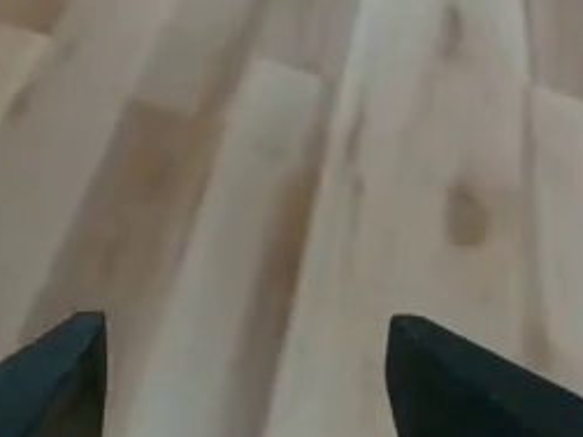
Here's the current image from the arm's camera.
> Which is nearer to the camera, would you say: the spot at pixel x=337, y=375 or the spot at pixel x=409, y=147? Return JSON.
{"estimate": "spot at pixel x=337, y=375"}
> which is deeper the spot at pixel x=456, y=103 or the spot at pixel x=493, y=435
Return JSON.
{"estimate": "spot at pixel x=456, y=103"}
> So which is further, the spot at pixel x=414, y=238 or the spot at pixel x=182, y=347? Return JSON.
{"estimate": "spot at pixel x=414, y=238"}
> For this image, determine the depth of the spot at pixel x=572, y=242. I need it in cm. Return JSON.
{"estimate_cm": 33.8}
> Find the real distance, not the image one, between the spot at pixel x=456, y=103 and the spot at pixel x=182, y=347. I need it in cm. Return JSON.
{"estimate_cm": 18.9}
